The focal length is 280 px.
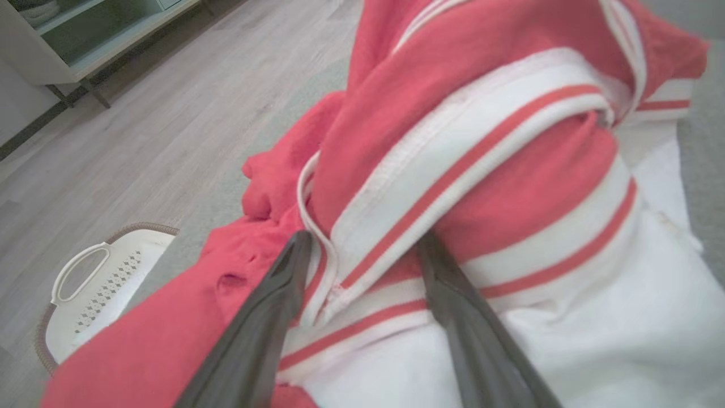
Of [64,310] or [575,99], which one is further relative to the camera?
[64,310]

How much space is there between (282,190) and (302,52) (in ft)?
4.119

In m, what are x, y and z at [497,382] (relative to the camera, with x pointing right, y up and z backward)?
(0.029, -0.035, -0.058)

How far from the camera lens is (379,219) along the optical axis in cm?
7.9

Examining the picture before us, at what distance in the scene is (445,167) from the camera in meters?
0.071

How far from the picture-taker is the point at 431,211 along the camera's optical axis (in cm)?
7.4

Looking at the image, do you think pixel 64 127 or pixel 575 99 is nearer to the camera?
pixel 575 99

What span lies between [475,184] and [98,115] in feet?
5.442

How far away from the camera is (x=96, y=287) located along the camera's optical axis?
489 mm

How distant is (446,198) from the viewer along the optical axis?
0.072m

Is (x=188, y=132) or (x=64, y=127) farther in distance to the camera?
(x=64, y=127)

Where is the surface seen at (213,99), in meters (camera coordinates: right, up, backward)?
(-0.574, 0.452, -1.050)

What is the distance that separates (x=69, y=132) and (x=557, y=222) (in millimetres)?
1707

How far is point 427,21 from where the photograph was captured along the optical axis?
7.4 cm

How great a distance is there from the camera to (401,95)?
0.236 ft

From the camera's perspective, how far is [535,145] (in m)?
0.072

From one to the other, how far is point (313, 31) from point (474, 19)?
4.780 ft
